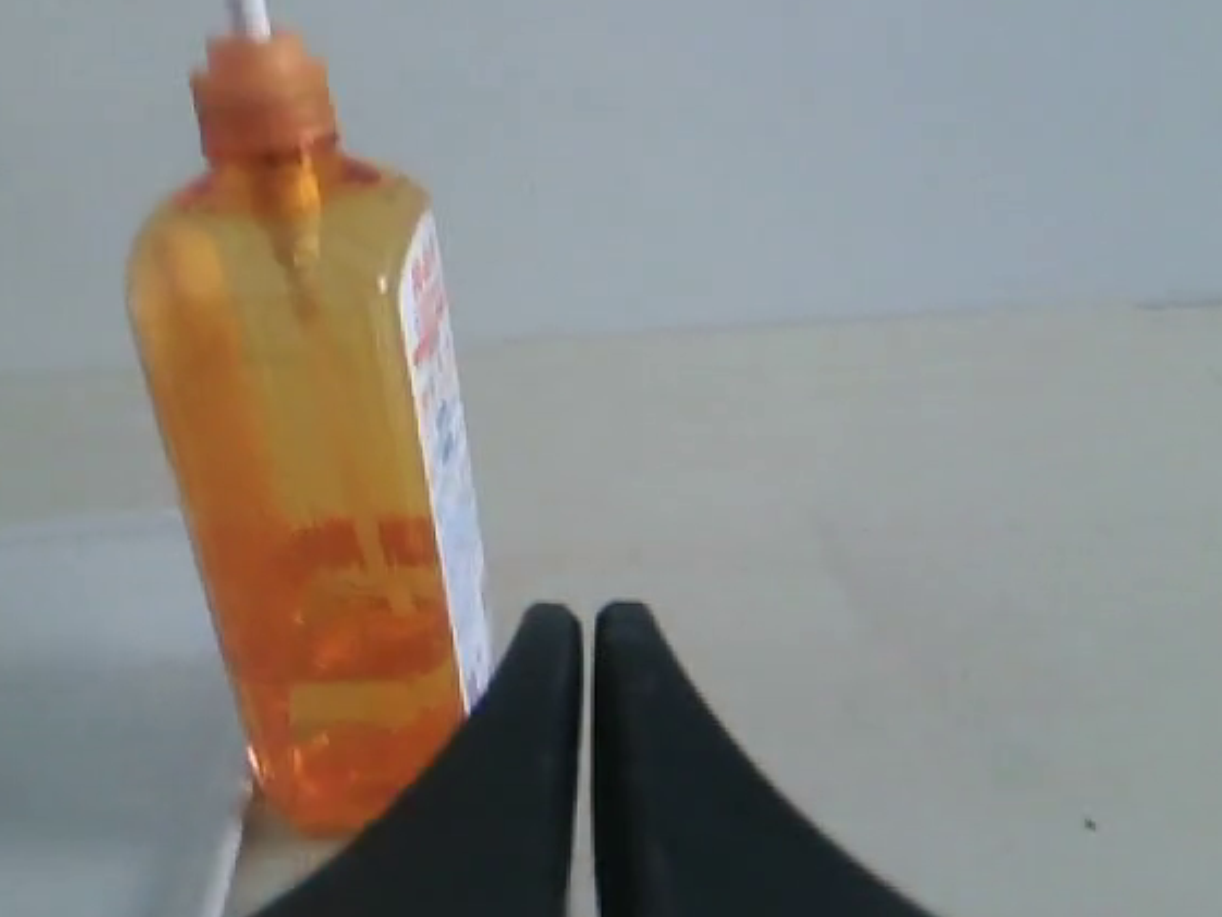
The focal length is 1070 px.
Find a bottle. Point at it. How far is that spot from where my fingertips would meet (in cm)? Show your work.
Where the fingertips would meet: pixel (599, 677), depth ~ 12.0 cm
Bottle: pixel (325, 480), depth ~ 30.1 cm
Ahead = object depth - fingertip depth = 30.1 - 12.0 = 18.1 cm
Right of the fingertips ~ -7.7 cm
Down from the fingertips ~ -0.7 cm
Distance = sqrt(ahead**2 + right**2 + down**2) = sqrt(18.1**2 + (-7.7)**2 + (-0.7)**2) = 19.7 cm
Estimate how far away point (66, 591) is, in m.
0.485
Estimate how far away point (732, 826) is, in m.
0.074
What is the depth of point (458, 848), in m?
0.071
